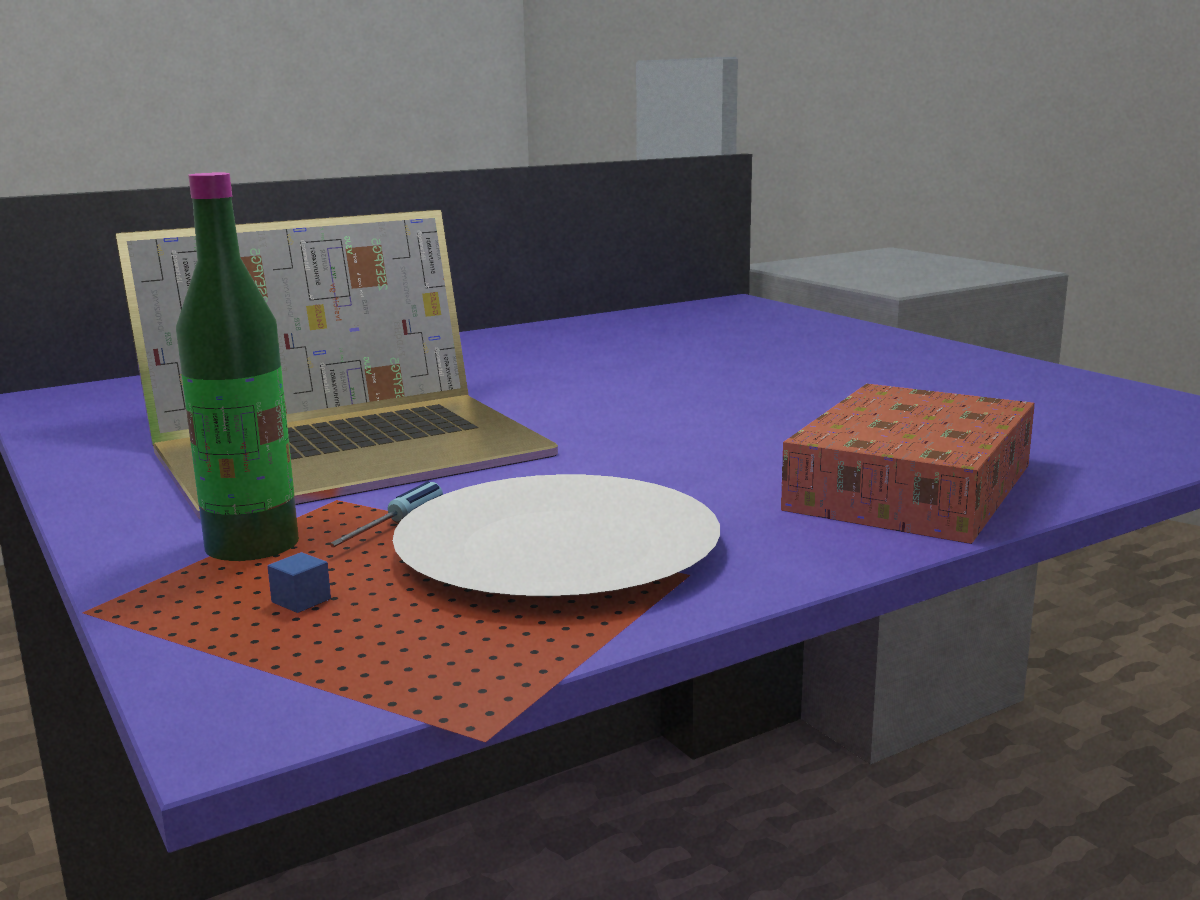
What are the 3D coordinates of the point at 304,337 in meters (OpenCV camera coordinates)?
(-0.327, -0.124, 1.281)

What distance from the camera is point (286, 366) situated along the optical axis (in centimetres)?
127.2

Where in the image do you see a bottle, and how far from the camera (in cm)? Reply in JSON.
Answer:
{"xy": [233, 392], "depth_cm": 89.2}

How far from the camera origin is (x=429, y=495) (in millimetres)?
1024

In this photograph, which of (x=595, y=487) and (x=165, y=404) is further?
(x=165, y=404)

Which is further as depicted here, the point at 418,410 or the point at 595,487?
the point at 418,410

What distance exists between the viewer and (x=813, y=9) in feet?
11.553

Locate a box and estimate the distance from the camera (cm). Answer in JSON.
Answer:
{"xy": [909, 461], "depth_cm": 94.8}

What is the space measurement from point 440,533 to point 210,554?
18.6 cm

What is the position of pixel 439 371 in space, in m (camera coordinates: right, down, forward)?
(-0.188, -0.092, 1.356)

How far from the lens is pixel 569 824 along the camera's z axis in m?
1.958

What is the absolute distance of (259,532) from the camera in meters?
0.930

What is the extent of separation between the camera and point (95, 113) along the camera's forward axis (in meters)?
3.056

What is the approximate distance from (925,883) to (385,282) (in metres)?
1.239

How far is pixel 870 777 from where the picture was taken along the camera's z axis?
2.074 metres

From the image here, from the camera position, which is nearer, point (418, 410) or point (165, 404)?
point (165, 404)

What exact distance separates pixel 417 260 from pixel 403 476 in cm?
34.5

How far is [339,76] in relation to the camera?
11.940ft

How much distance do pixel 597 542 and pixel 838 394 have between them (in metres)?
0.549
